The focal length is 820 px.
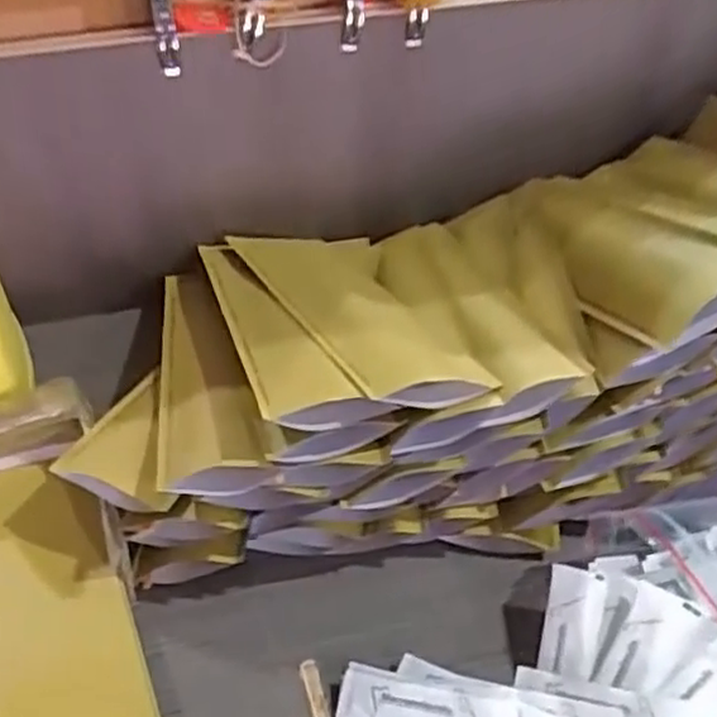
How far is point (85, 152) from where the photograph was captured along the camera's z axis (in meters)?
0.61

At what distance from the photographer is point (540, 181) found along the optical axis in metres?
0.67

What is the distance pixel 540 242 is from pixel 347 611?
29.0 centimetres

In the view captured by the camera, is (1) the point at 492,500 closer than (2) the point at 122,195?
Yes

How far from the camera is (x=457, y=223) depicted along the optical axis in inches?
26.02

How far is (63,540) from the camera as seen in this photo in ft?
1.57

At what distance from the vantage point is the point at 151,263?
26.13 inches

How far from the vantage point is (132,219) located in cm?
64.6

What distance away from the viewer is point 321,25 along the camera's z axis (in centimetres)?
57.4

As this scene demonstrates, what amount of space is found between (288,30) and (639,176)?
27.3 cm

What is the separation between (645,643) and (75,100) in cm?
49.7

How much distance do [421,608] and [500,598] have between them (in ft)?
0.15

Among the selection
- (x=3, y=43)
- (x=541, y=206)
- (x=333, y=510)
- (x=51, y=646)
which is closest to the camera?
(x=51, y=646)

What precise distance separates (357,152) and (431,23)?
103 millimetres

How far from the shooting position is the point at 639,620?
1.399 ft

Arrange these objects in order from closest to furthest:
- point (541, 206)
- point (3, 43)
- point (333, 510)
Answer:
point (333, 510) < point (3, 43) < point (541, 206)

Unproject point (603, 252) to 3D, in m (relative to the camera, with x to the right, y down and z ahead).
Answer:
(0.154, -0.064, 0.532)

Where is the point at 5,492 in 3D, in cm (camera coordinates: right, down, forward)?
(-21.8, 8.4, 50.1)

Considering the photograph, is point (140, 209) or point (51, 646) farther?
point (140, 209)

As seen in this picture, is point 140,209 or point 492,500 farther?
point 140,209

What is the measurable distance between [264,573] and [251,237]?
11.13 inches

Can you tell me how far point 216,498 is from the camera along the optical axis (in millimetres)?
438

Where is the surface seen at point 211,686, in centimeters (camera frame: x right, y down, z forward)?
(-8.1, 18.1, 43.3)
